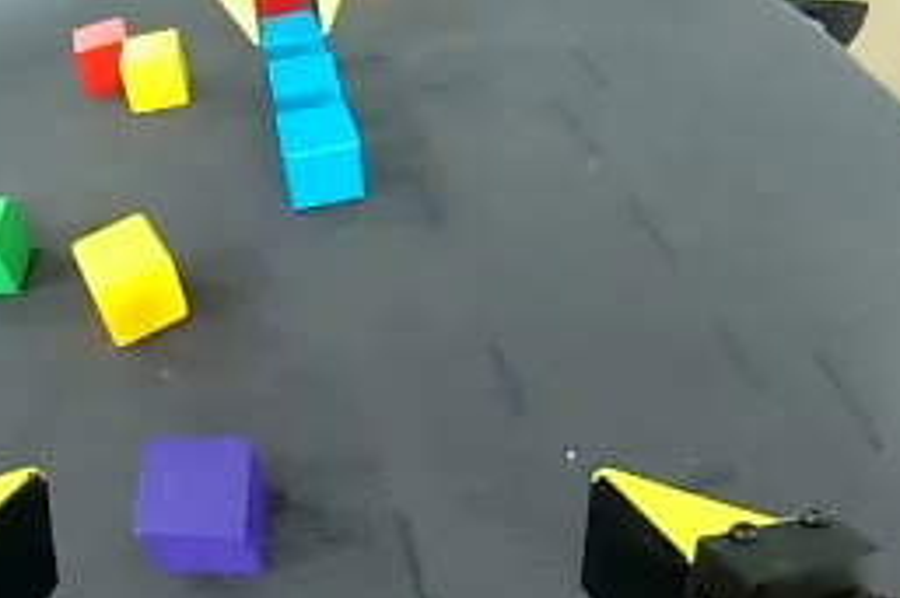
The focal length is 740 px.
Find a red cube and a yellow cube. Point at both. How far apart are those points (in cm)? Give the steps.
Red cube: pixel (99, 40), depth: about 38.1 cm
Yellow cube: pixel (124, 264), depth: about 24.8 cm
Gap across the image: about 12.7 cm
Depth gap = 38.1 - 24.8 = 13.3 cm
Total distance = sqrt(gap across the image^2 + depth gap^2) = sqrt(12.7^2 + 13.3^2) = 18.4 cm
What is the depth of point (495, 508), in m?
0.202
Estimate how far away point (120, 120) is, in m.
0.372
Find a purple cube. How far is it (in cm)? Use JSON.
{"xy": [201, 501], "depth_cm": 18.0}
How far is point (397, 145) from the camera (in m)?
0.335
